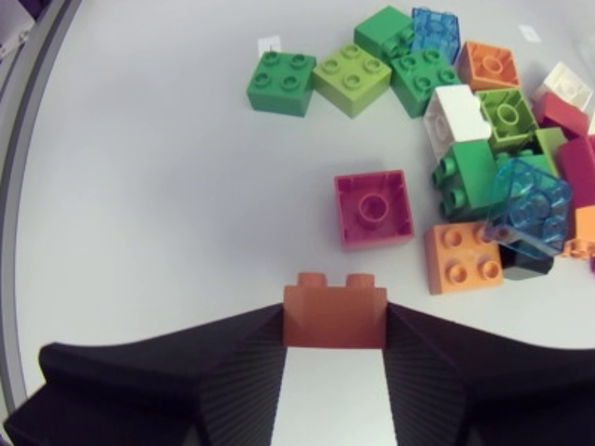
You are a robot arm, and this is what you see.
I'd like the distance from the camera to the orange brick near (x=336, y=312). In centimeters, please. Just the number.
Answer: 9.5
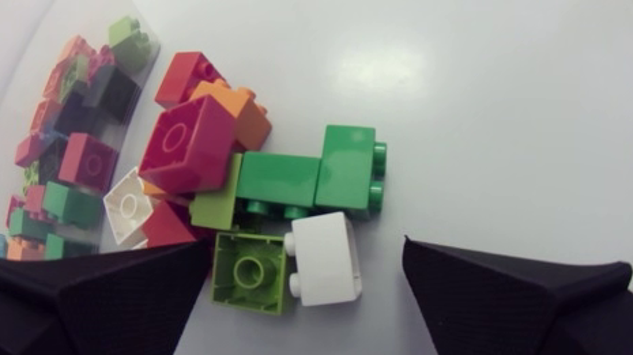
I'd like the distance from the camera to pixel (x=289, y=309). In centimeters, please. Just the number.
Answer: 12.8
